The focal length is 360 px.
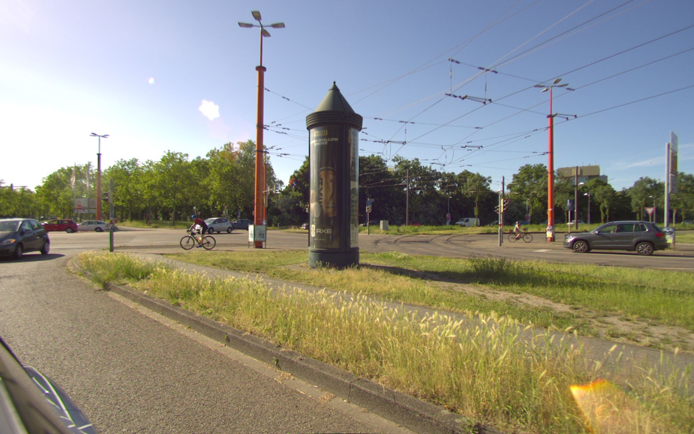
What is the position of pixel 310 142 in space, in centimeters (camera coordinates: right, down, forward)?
(-91, -209, 1062)

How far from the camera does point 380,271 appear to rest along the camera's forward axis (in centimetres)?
904

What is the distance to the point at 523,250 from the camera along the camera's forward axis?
2118cm

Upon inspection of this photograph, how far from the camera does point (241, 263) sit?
11.4m

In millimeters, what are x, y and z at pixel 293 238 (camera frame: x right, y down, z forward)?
(-4243, 1983, 31849)

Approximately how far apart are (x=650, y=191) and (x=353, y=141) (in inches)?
2409

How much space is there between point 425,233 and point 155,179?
163 ft

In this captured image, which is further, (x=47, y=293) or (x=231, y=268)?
(x=231, y=268)

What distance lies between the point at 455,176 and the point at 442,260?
65.0 meters

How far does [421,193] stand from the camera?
242 ft

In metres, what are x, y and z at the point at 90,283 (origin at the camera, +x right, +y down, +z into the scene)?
(-5.39, 1.42, 7.73)

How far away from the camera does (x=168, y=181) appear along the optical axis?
217ft

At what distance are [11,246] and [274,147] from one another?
38.5 ft

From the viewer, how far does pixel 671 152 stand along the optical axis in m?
19.9

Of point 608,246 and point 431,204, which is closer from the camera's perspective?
point 608,246

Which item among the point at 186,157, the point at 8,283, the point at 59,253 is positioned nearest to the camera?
the point at 8,283

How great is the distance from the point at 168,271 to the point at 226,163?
7188 centimetres

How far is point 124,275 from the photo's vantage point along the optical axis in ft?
27.7

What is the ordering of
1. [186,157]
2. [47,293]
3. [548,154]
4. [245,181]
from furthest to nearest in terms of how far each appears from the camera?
[245,181] → [186,157] → [548,154] → [47,293]

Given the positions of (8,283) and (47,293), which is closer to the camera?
(47,293)

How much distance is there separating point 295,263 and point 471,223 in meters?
60.7

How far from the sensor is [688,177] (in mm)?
56555

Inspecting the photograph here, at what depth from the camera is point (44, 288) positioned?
8045 millimetres
